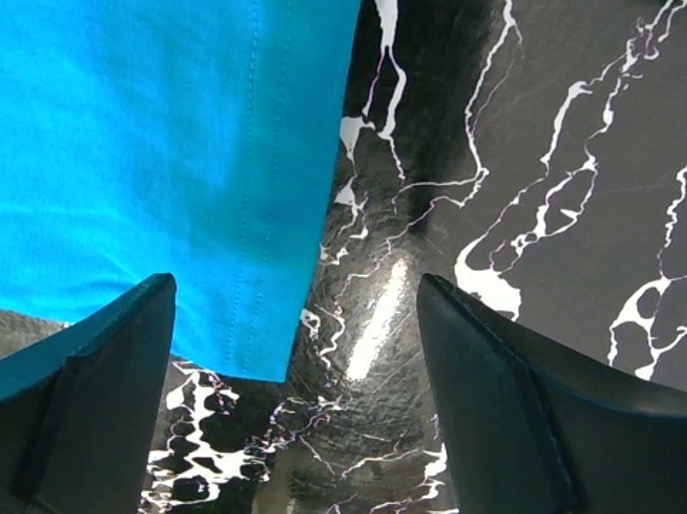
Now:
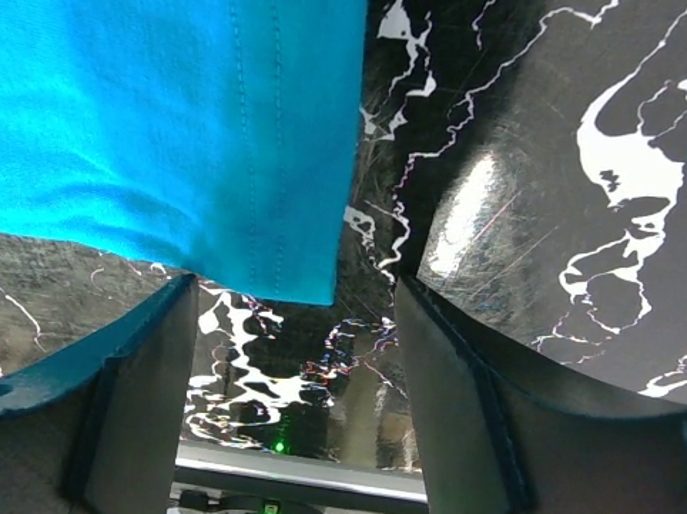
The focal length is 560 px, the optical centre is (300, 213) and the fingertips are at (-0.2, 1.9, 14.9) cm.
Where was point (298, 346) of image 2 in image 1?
[247, 421]
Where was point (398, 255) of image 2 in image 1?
[334, 345]
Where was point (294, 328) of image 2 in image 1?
[246, 404]
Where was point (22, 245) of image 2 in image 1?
[32, 326]
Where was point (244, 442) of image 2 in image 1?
out of view
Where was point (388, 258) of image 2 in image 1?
[327, 347]
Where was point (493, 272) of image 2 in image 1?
[402, 361]
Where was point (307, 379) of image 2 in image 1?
[249, 453]
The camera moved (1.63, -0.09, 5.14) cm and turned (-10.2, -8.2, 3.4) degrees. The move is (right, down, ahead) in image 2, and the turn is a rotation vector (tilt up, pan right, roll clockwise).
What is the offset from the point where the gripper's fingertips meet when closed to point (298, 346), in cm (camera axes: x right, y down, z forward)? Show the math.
In image 1: (247, 421)
Lens distortion: small
Without the rotation = (247, 421) rotated by (10.2, 8.2, -3.4) degrees = (337, 313)
Parallax in x = 337 − 298 = 39 px
Pixels from centre = 337 − 300 = 37 px
Depth = (focal length × move right − pixels from centre × move ahead) / parallax = (560 × 1.63 − 37 × 5.14) / 39 = (912.8 − 190.18) / 39 = 722.62 / 39 = 18.5 cm
Right of the camera = (x − centre x) × depth / focal length = (298 − 300) × 18.5 / 560 = -0.1 cm
Down from the camera = (y − centre y) × depth / focal length = (346 − 213) × 18.5 / 560 = 4.4 cm
From the fingertips = (right, down, depth) − fingertips = (-0.1, 4.4, 18.5) − (-0.2, 1.9, 14.9) = (0.1, 2.5, 3.6) cm
Between the fingers? no
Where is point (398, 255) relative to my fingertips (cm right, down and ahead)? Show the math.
In image 1: (334, 345)
Lens distortion: small
Without the rotation = (334, 345) rotated by (10.2, 8.2, -3.4) degrees = (419, 240)
Parallax in x = 419 − 398 = 21 px
Pixels from centre = 419 − 300 = 119 px
Depth = (focal length × move right − pixels from centre × move ahead) / parallax = (560 × 1.63 − 119 × 5.14) / 21 = (912.8 − 611.66) / 21 = 301.14 / 21 = 14.3 cm
Right of the camera = (x − centre x) × depth / focal length = (398 − 300) × 14.3 / 560 = 2.5 cm
Down from the camera = (y − centre y) × depth / focal length = (255 − 213) × 14.3 / 560 = 1.1 cm
From the fingertips = (right, down, depth) − fingertips = (2.5, 1.1, 14.3) − (-0.2, 1.9, 14.9) = (2.7, -0.8, -0.6) cm
Between the fingers? maybe
